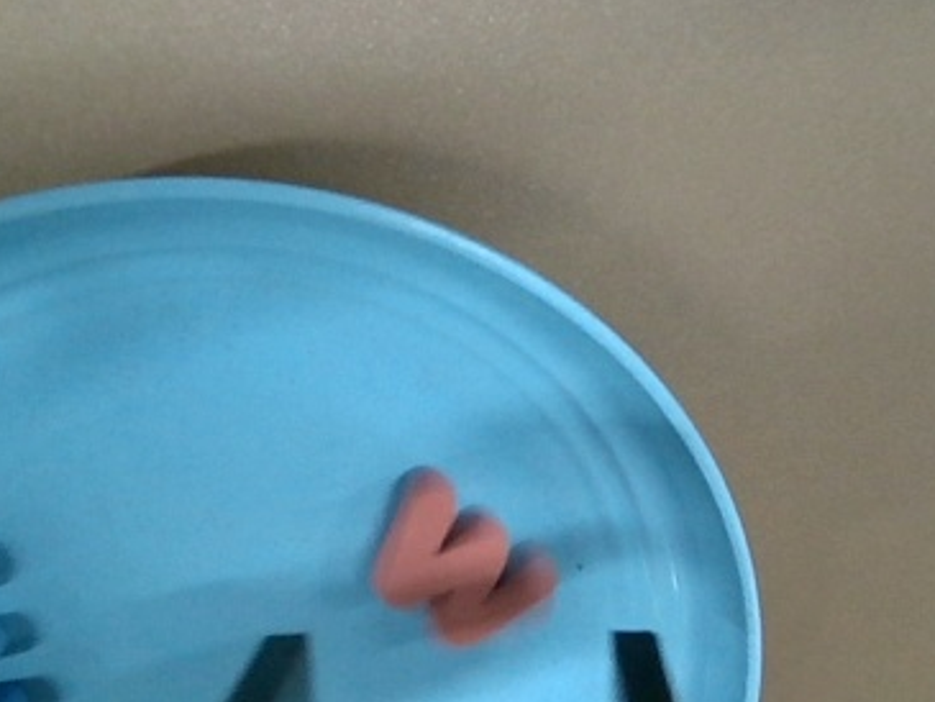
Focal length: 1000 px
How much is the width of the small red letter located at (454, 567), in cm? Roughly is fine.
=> about 2 centimeters
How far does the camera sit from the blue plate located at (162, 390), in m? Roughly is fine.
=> about 0.17 meters
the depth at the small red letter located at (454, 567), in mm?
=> about 184 millimeters
